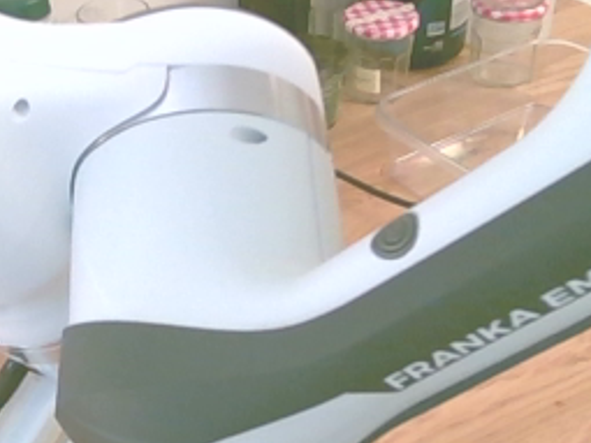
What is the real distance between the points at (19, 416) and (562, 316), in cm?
26.6
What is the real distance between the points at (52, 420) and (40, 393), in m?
0.014
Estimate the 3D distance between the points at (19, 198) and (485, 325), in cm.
15.9
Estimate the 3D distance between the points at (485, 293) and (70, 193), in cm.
16.2
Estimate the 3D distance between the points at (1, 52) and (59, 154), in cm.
3.9
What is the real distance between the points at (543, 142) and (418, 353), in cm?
6.0
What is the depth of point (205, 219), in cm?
27.5
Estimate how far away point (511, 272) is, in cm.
21.3
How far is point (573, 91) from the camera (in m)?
0.210
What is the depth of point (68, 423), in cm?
28.3
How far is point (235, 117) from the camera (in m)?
0.295
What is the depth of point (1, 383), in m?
0.412
